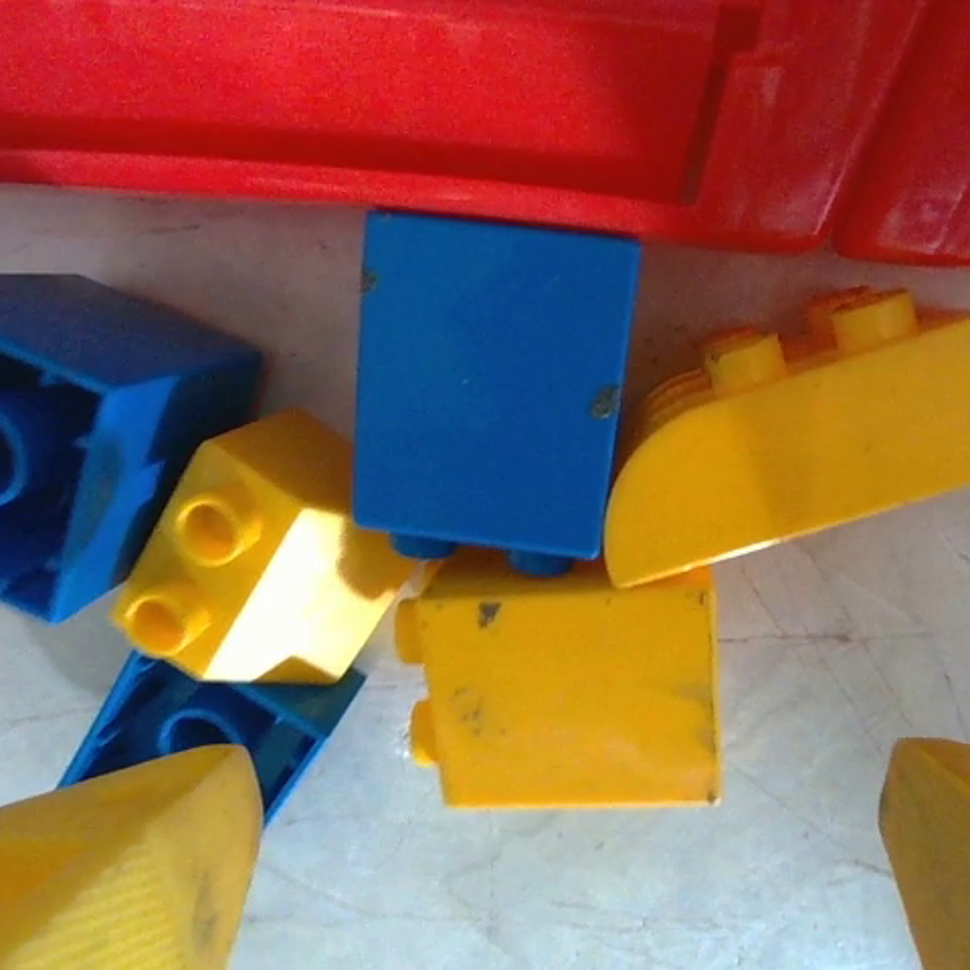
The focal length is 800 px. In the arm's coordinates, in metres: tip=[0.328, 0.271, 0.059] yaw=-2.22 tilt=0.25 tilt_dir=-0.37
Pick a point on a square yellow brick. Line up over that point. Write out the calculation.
Square yellow brick: pixel (566, 688)
Where the gripper would land: (575, 731)
Error right in the image ≈ -0.001 m
Error up in the image ≈ 0.006 m
Image right, in the arm's axes = (cos(yaw), sin(yaw)) = (cos(-2.22), sin(-2.22)) = (-0.605, -0.797)
Image up, in the arm's axes = (-sin(yaw), cos(yaw)) = (0.797, -0.605)
Move = error right × image right + error up × image up = -0.001 × (-0.605, -0.797) + 0.006 × (0.797, -0.605) = (0.005, -0.003) m
New position = tip + move = (0.328, 0.271) + (0.005, -0.003) = (0.333, 0.268) m
Distance to move = √(0.005² + (-0.003)²) = 0.006 m
Lined up to begin with (within 0.02 m)? 0.006 < 0.02, so yes
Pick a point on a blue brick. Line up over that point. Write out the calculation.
Blue brick: pixel (496, 384)
Where the gripper would land: (575, 731)
Error right in the image ≈ -0.009 m
Error up in the image ≈ 0.046 m
Image right, in the arm's axes = (cos(yaw), sin(yaw)) = (cos(-2.22), sin(-2.22)) = (-0.605, -0.797)
Image up, in the arm's axes = (-sin(yaw), cos(yaw)) = (0.797, -0.605)
Move = error right × image right + error up × image up = -0.009 × (-0.605, -0.797) + 0.046 × (0.797, -0.605) = (0.042, -0.021) m
New position = tip + move = (0.328, 0.271) + (0.042, -0.021) = (0.370, 0.250) m
Distance to move = √(0.042² + (-0.021)²) = 0.047 m
Lined up to begin with (within 0.02 m)? 0.047 ≥ 0.02, so no
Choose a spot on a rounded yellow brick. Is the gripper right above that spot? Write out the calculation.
Rounded yellow brick: pixel (869, 435)
Where the gripper would land: (575, 731)
Error right in the image ≈ 0.034 m
Error up in the image ≈ 0.040 m
Image right, in the arm's axes = (cos(yaw), sin(yaw)) = (cos(-2.22), sin(-2.22)) = (-0.605, -0.797)
Image up, in the arm's axes = (-sin(yaw), cos(yaw)) = (0.797, -0.605)
Move = error right × image right + error up × image up = 0.034 × (-0.605, -0.797) + 0.040 × (0.797, -0.605) = (0.011, -0.051) m
New position = tip + move = (0.328, 0.271) + (0.011, -0.051) = (0.339, 0.220) m
Distance to move = √(0.011² + (-0.051)²) = 0.052 m
Lined up (within 0.02 m)? 0.052 ≥ 0.02, so no
